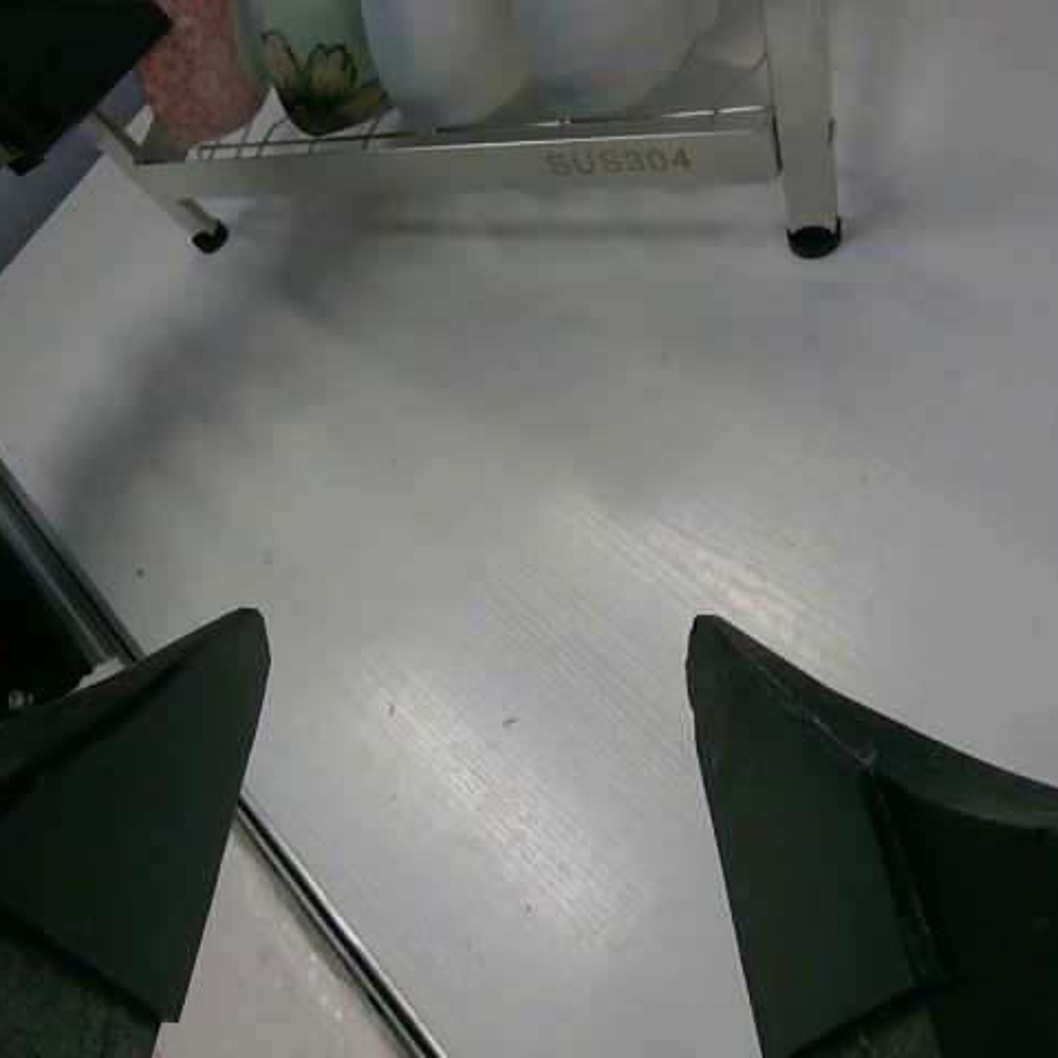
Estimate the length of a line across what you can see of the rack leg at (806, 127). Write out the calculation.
Physical size ≈ 2.1 cm
Edges: (777, 130), (834, 126)
Size in the image = sqrt((834 - 777)^2 + (130 - 126)^2) = 57 px
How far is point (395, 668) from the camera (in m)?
0.400
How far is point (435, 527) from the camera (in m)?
0.419
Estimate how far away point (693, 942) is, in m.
0.311
